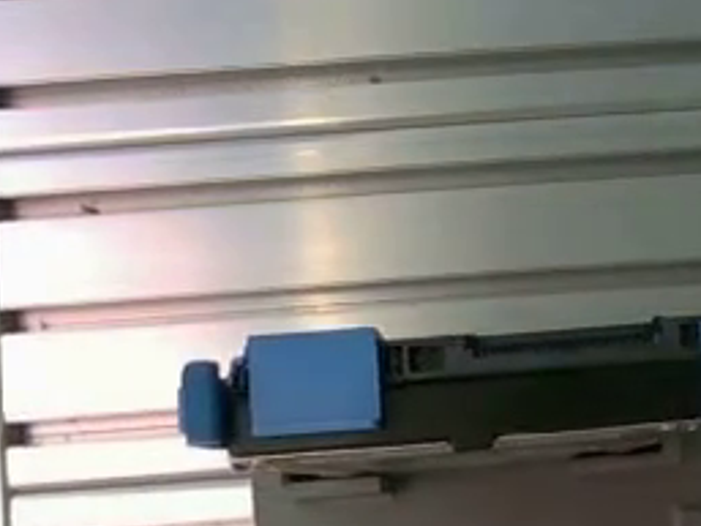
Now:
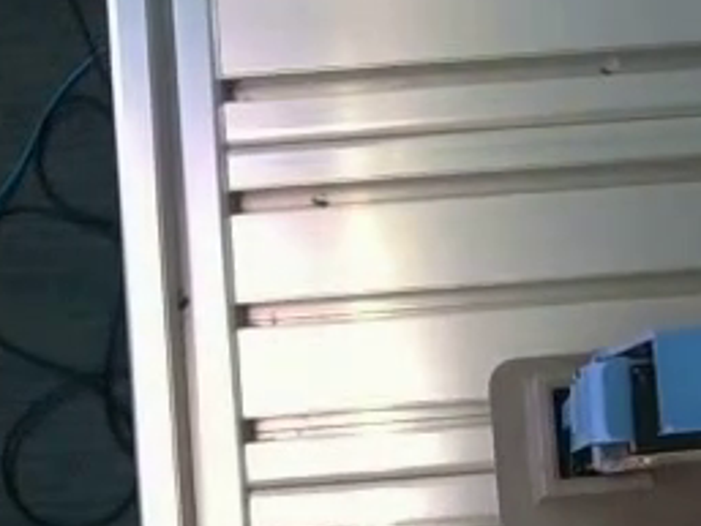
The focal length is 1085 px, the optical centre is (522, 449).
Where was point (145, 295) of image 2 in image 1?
out of view
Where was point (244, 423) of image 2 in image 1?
[7, 428]
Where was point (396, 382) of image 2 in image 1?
[164, 388]
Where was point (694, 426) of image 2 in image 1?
[285, 429]
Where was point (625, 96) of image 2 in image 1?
[388, 105]
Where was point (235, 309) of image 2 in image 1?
[1, 315]
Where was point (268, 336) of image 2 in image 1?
[32, 342]
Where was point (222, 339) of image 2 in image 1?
out of view
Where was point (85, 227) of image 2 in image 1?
hidden
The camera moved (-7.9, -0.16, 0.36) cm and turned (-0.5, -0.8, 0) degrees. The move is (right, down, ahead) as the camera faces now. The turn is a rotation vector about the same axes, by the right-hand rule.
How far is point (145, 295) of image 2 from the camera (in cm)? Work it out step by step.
Same point in image 1: out of view, so can't triangulate
Estimated depth ≈ 37.5 cm
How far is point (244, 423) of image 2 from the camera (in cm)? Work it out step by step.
Same point in image 1: (7, 428)
Lens distortion: small
Without the rotation = (7, 428) rotated by (0.5, 0.8, 0) degrees = (25, 419)
Shift in x = 25 − 244 = -219 px
Pixels from centre = 25 − 522 = -497 px
Depth = (focal length × move right − pixels from centre × move ahead) ÷ shift = (1085 × (-7.9) − (-497) × 0.36) ÷ (-219) = (-8571.5 − (-178.92)) ÷ (-219) = -8392.58 ÷ (-219) = 38.3 cm
